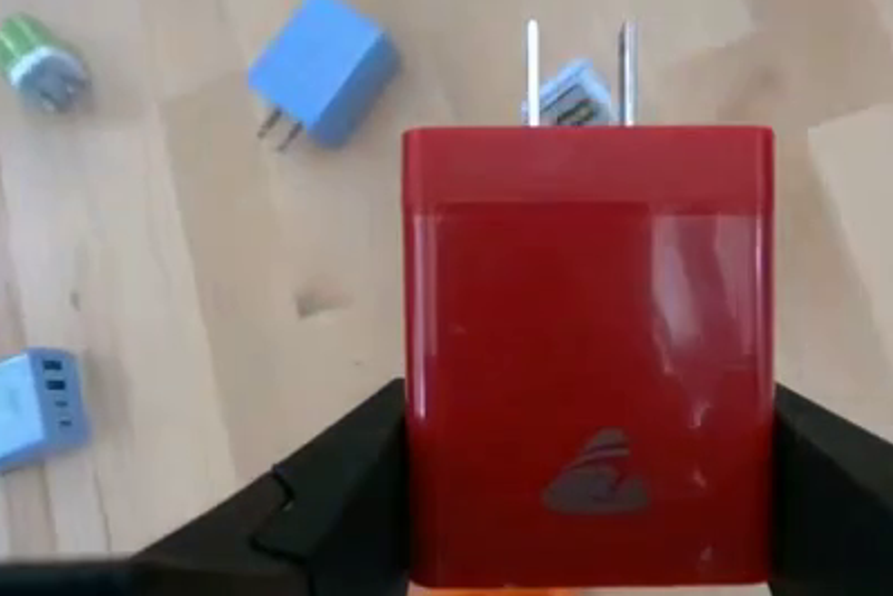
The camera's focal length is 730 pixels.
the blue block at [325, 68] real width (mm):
50
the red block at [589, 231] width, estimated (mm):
43
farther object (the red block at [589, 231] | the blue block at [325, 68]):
blue block
